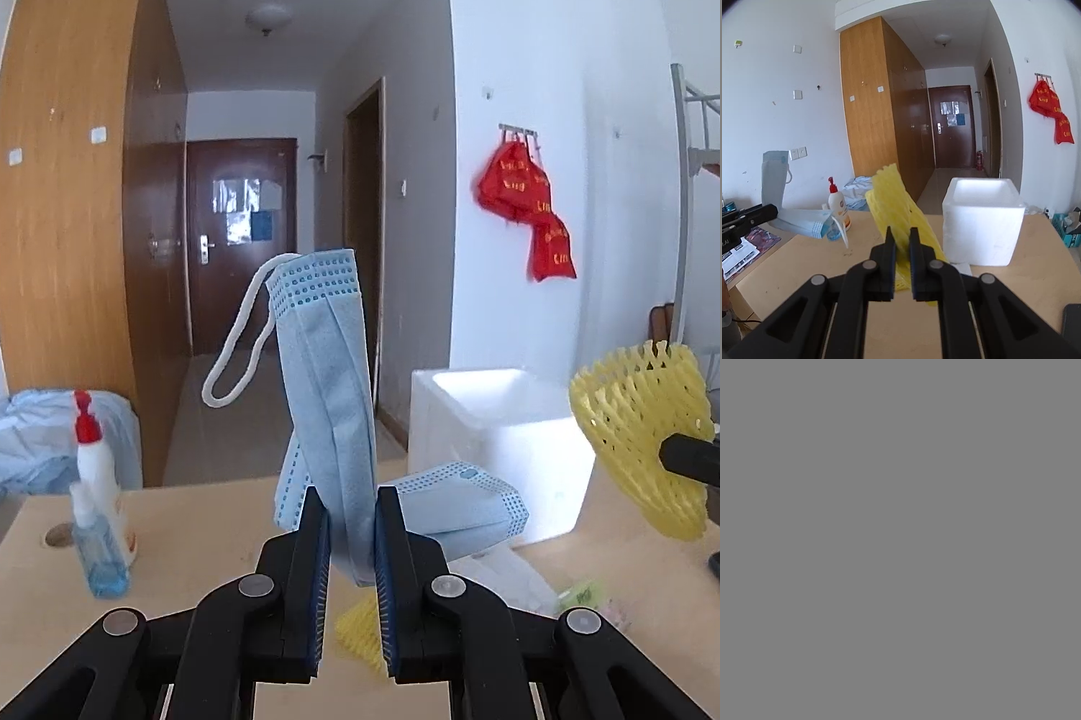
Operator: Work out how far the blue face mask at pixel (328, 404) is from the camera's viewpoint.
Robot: about 10.6 centimeters
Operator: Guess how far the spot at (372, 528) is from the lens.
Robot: about 10.5 centimeters
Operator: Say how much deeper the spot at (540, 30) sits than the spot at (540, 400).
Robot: about 98.2 centimeters
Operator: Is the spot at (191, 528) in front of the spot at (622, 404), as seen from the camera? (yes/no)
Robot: no
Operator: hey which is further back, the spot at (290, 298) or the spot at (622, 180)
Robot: the spot at (622, 180)
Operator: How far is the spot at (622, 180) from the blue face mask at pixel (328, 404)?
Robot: about 238.4 centimeters
